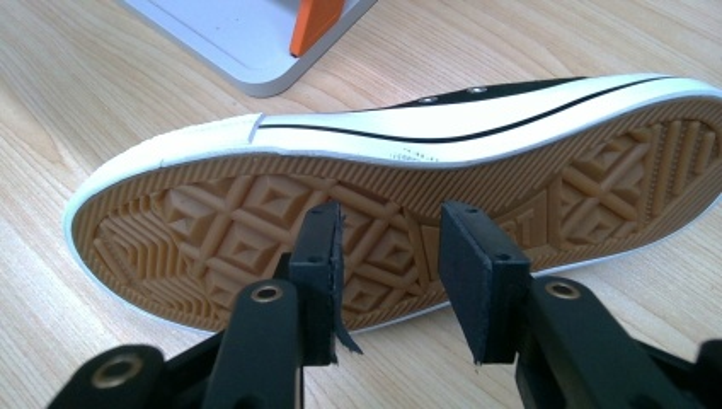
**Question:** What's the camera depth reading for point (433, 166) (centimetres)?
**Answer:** 11.9 cm

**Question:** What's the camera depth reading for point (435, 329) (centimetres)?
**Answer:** 16.9 cm

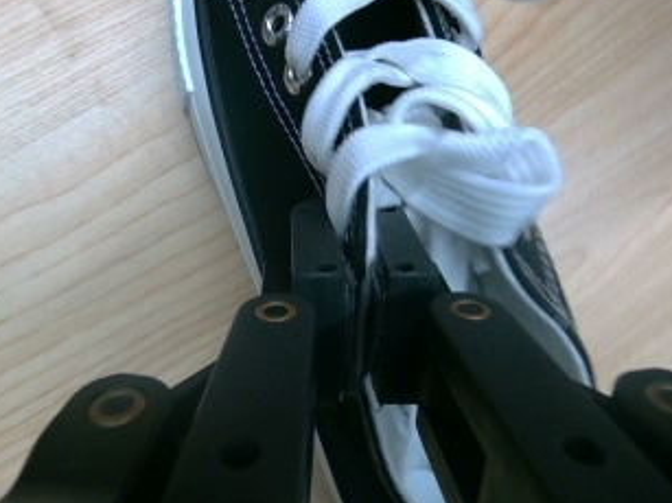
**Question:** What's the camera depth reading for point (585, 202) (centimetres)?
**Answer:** 18.4 cm

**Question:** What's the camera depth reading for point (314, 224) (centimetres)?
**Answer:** 10.3 cm

